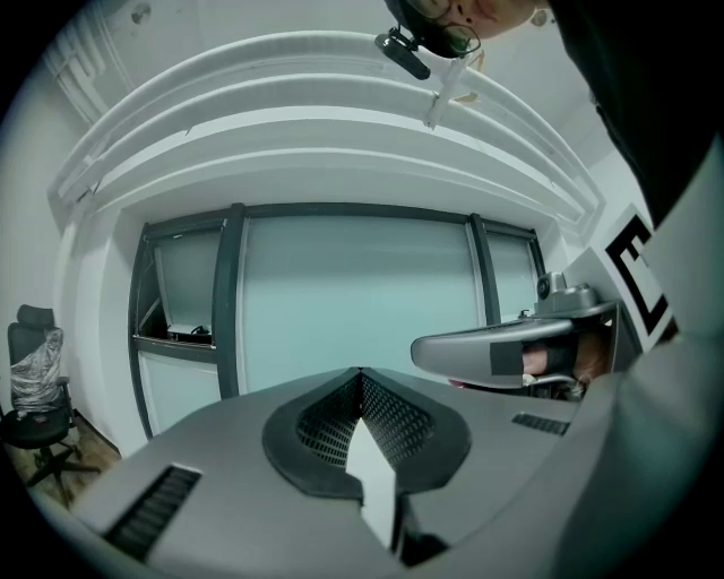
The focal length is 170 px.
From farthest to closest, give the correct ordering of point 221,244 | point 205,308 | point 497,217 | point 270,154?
point 497,217
point 205,308
point 221,244
point 270,154

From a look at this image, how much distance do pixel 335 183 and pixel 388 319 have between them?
0.808 m

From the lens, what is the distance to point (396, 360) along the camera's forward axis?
93.2cm

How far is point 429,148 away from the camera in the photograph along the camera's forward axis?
2.573 feet

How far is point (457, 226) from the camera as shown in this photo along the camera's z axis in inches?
45.53

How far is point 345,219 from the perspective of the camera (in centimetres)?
103.6

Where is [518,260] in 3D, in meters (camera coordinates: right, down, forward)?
(1.414, -0.248, 1.220)

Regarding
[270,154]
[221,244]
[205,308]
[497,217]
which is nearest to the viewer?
[270,154]

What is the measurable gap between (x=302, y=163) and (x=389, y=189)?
0.485 m

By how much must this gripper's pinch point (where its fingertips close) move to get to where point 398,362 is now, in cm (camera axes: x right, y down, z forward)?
(20.3, 37.8, 82.1)

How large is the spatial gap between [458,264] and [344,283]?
80.1 centimetres

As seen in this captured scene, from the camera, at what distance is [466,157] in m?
0.811

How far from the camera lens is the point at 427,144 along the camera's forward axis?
75.9 centimetres

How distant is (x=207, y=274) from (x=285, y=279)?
2.029 ft

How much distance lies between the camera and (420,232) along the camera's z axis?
109.6 cm

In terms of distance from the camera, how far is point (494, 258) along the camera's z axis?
1158 millimetres

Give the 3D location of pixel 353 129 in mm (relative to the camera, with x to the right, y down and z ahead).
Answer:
(-44, -809, 685)

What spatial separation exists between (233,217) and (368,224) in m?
0.836

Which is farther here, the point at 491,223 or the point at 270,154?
the point at 491,223

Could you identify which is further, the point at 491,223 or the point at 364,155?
the point at 491,223

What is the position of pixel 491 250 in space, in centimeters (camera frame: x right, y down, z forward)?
(103.2, -30.0, 116.1)

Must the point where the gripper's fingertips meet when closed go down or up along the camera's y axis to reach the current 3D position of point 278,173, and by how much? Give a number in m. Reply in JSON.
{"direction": "up", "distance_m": 0.615}

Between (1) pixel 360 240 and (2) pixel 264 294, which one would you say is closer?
(2) pixel 264 294

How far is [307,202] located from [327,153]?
32.9 cm

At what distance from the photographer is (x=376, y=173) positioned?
0.759 m

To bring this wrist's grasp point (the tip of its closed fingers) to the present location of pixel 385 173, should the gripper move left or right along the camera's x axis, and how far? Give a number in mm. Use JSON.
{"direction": "right", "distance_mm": 107}

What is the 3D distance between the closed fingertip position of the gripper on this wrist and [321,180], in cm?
93.8
